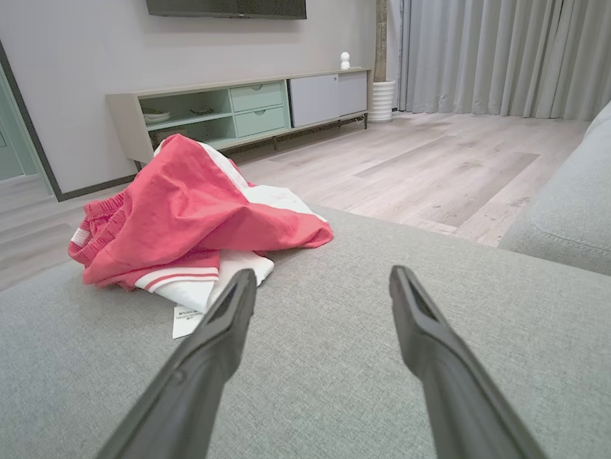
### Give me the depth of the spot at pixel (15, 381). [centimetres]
The depth is 26.2 cm.

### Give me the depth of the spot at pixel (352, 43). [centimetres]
The depth is 311.4 cm.

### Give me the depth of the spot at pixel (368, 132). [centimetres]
The depth is 285.8 cm.

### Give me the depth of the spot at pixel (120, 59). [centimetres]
The depth is 192.9 cm.

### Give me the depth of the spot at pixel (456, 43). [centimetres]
The depth is 324.7 cm.

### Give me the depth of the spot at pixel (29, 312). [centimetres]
The depth is 34.4 cm.

